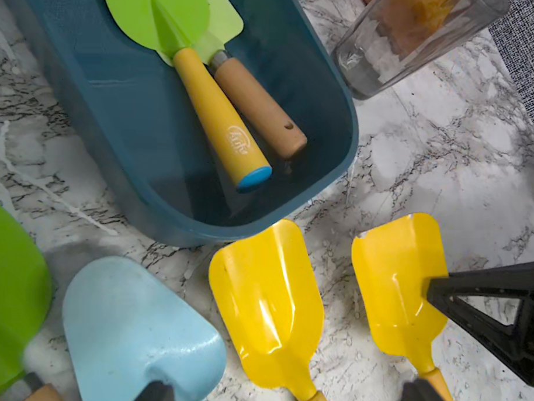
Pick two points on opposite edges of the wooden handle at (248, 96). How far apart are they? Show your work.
True size ≈ 8.2 cm
Edges: (219, 63), (297, 152)
Size in pixels = √((297 − 219)² + (152 − 63)²) = 118 px
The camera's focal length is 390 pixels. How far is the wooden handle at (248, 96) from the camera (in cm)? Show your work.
Distance = focal length × true size / size in pixels = 390 × 8.2 / 118 = 27.1 cm
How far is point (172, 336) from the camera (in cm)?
20.3
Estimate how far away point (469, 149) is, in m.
0.471
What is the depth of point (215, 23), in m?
0.288
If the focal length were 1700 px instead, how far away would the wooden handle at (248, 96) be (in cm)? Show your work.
Distance = focal length × true size / size in pixels = 1700 × 8.2 / 118 = 118.1 cm
